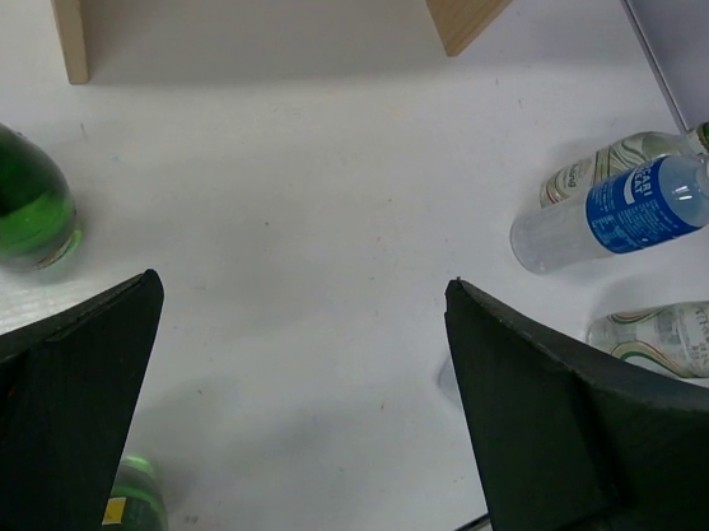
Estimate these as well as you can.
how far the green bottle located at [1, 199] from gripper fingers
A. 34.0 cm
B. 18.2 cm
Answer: B
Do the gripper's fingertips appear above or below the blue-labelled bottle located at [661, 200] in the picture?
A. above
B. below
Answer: B
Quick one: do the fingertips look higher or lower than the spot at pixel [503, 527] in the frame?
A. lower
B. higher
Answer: B
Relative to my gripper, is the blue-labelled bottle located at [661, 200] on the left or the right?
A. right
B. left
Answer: A
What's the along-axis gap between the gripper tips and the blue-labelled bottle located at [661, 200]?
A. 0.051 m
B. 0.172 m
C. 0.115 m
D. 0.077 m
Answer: B
